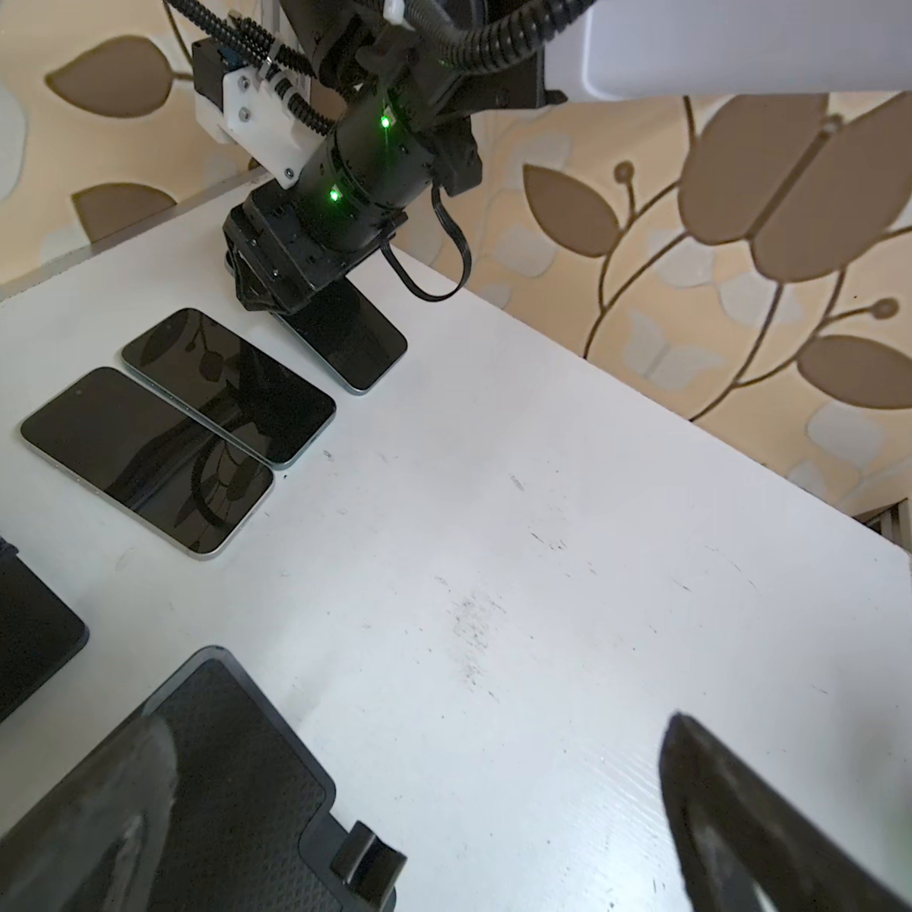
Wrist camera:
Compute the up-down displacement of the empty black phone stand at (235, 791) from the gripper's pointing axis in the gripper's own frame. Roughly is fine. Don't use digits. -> Down six centimetres.
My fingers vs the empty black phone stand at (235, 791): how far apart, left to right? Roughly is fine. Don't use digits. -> Left five centimetres.
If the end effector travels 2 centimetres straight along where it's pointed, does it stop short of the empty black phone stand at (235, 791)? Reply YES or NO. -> YES.
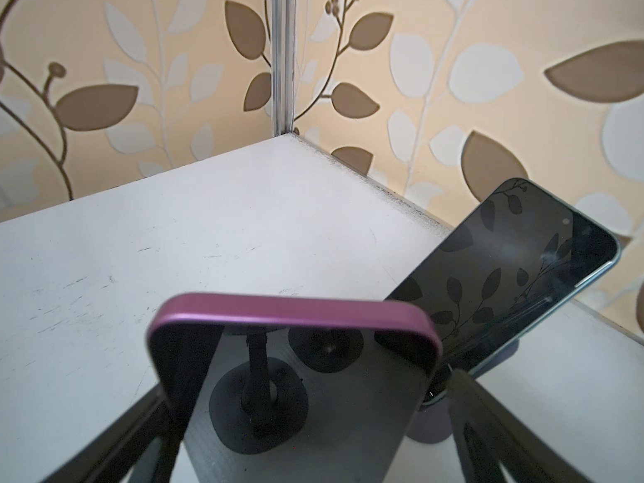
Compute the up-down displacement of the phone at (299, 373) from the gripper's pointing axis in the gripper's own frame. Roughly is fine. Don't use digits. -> Up two centimetres.
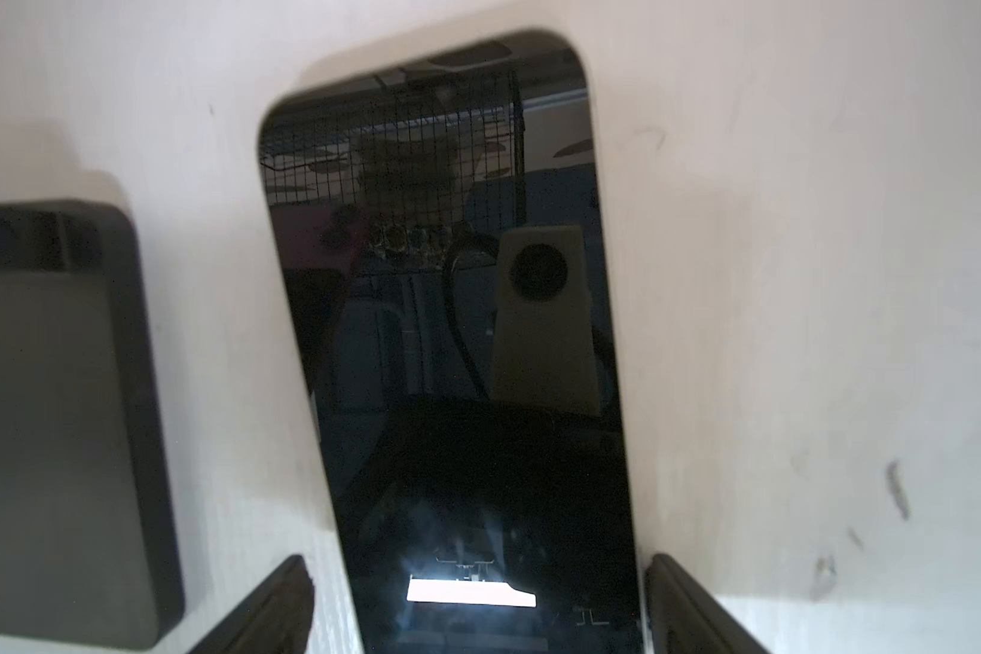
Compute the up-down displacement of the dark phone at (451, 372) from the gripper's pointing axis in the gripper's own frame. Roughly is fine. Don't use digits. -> Up four centimetres.
